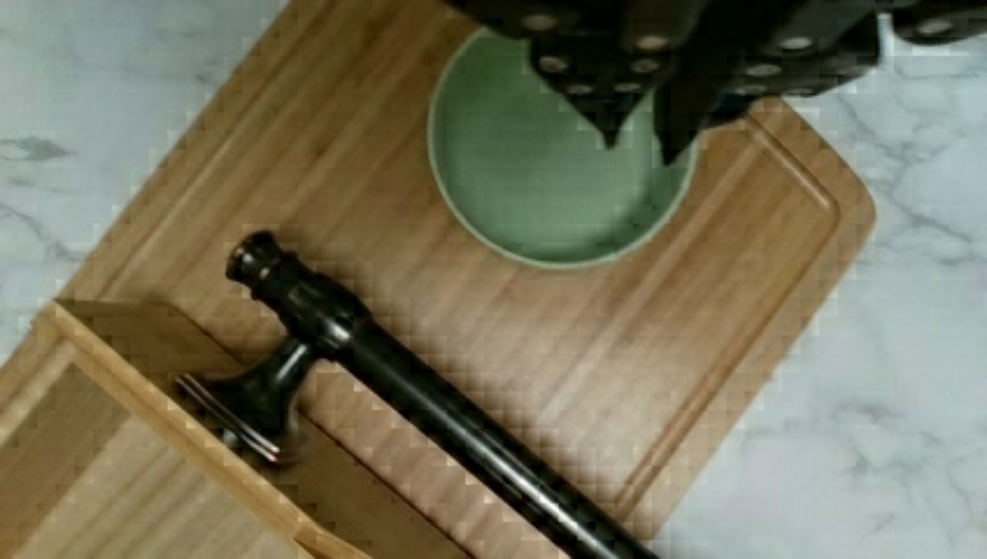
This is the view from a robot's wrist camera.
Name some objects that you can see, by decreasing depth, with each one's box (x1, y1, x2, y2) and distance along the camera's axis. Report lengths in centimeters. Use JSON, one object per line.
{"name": "green bowl", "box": [428, 30, 696, 268], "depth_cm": 35.2}
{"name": "wooden cutting board", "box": [63, 0, 875, 557], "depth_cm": 34.7}
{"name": "wooden drawer", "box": [0, 303, 466, 559], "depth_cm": 33.2}

